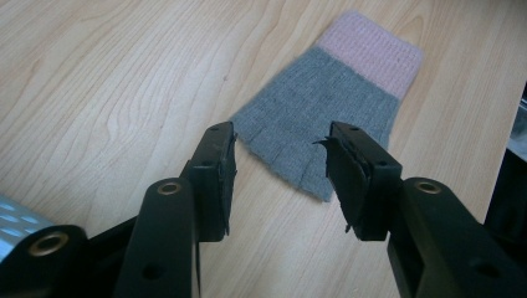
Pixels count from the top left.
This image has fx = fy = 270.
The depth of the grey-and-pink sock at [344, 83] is 0.226 m.
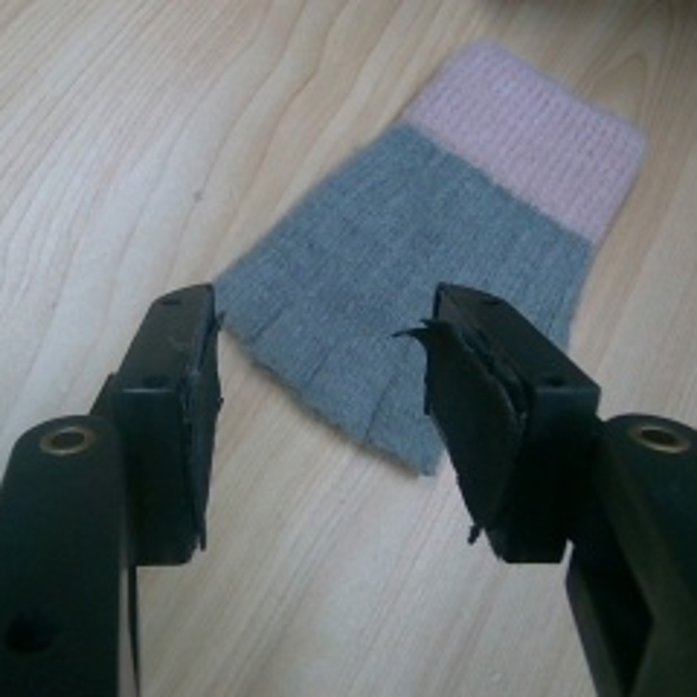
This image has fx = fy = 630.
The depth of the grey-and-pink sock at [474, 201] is 0.234 m.
